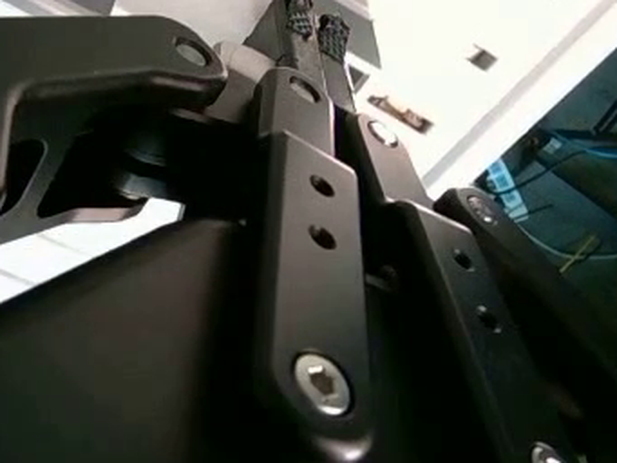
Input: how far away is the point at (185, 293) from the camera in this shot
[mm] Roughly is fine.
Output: 83 mm
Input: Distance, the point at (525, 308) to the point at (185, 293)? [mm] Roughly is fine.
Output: 60 mm
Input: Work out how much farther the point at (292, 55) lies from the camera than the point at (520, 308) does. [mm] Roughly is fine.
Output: 32 mm
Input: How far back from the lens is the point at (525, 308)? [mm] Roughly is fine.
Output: 118 mm
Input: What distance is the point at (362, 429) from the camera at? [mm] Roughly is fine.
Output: 73 mm
